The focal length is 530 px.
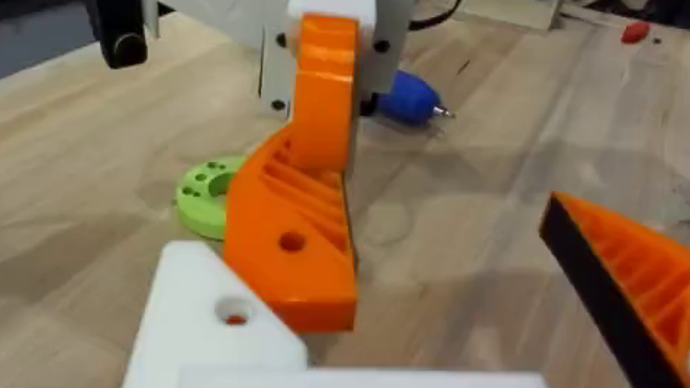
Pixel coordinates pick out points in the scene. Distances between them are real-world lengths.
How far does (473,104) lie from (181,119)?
0.32m

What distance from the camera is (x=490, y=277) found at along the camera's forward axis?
401mm

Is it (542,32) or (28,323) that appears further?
(542,32)

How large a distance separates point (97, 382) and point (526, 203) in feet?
1.19

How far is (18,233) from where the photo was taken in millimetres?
390

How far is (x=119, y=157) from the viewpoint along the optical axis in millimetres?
477

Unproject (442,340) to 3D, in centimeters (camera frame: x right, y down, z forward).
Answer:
(6.3, 9.6, 35.2)

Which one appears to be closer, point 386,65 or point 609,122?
point 386,65

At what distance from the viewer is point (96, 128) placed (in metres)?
0.51

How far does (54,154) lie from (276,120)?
8.53 inches

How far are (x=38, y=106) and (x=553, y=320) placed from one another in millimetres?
524

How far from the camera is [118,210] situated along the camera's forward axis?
42.0 cm

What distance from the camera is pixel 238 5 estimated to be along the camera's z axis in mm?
269

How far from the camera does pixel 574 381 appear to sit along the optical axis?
33.9cm

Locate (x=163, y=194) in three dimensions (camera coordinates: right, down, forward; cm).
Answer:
(-15.6, 0.1, 44.2)

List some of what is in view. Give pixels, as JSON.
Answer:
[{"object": "wedge", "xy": [310, 214]}, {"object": "lime-green ring", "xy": [208, 194]}]

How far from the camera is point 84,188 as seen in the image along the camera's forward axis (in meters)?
0.44
